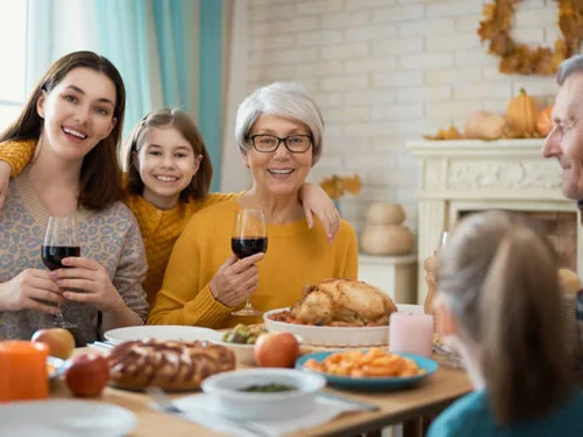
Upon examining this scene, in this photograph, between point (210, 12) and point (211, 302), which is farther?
point (210, 12)

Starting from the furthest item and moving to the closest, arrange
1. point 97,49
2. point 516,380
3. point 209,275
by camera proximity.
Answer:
point 97,49, point 209,275, point 516,380

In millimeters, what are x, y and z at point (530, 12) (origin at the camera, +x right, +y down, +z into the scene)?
(1339, -1153, 4795)

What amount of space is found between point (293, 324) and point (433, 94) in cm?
334

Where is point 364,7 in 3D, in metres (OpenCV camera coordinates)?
(0.45, -1.32, 5.31)

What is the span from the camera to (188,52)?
4998mm

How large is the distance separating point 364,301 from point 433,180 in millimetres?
2883

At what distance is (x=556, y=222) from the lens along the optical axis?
478cm

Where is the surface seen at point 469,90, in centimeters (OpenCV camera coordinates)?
(103, -74, 495)

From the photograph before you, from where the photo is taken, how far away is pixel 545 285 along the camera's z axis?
118 cm

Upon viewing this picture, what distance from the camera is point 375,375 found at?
158 cm

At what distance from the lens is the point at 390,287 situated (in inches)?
189

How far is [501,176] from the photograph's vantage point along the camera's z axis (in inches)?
181

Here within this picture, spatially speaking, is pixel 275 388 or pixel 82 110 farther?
pixel 82 110

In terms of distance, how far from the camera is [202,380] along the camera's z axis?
1548 millimetres

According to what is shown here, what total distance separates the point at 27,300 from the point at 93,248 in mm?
417

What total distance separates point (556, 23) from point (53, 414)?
411 centimetres

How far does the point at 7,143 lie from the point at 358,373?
148 cm

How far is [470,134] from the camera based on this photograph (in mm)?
4686

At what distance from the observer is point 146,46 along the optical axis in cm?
467

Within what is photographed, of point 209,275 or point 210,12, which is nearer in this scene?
point 209,275

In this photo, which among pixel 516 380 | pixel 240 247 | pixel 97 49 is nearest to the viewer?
pixel 516 380

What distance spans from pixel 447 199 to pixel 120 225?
2.58m
